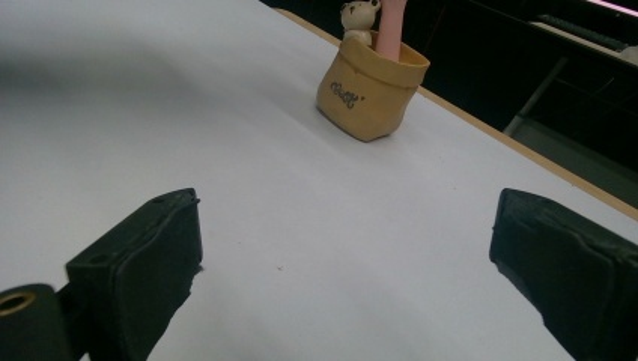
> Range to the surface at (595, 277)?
Roughly 6.2 cm.
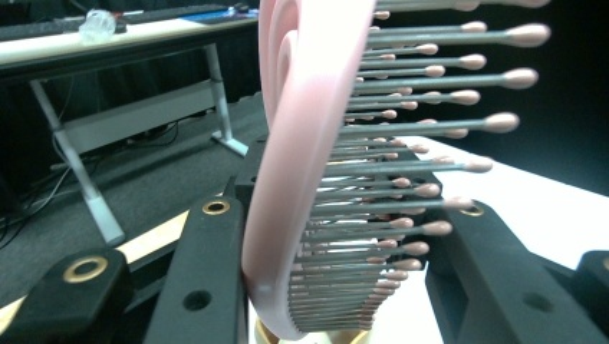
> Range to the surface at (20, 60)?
Roughly 72.4 cm.
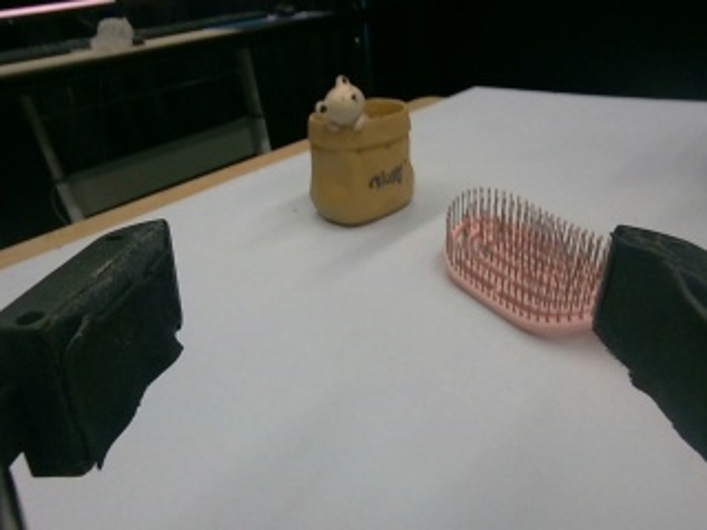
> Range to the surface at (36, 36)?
Roughly 136.0 cm.
